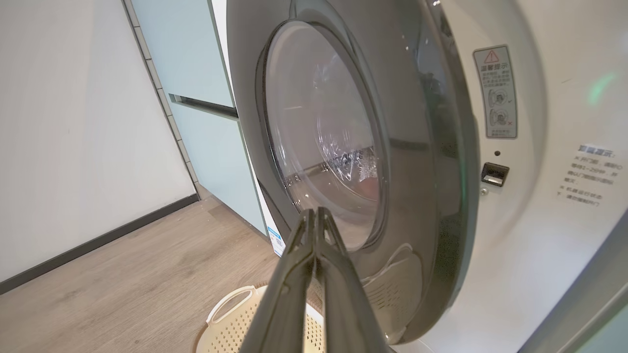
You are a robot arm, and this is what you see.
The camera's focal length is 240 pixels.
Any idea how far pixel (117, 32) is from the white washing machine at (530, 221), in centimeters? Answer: ~118.1 cm
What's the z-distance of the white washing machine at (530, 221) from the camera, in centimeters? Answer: ~22.1 cm
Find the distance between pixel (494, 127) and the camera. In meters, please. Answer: ~0.220 m
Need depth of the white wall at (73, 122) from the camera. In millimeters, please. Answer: ~808 mm
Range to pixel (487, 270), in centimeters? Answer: ~27.5 cm
